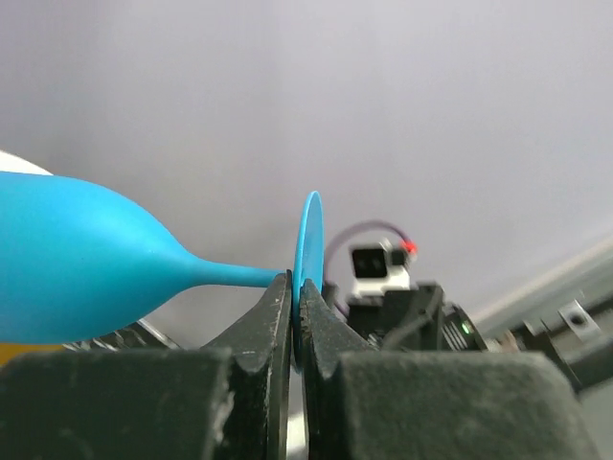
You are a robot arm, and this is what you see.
Depth of the spot at (218, 110) from the viewer, in m? Tell me briefly.
Approximately 0.588 meters.
Please compute the straight-line distance between the spot at (232, 223) and the spot at (329, 155). I need it in m. Answer in a sentence.
My estimate is 0.213 meters.
Range to the spot at (528, 313), in m? Tell me briefly.
0.661 meters from the camera.
How far off is the spot at (232, 223) from whoever took this picture, in m? Answer in a sentence.
The camera is 0.671 meters from the spot at (232, 223).
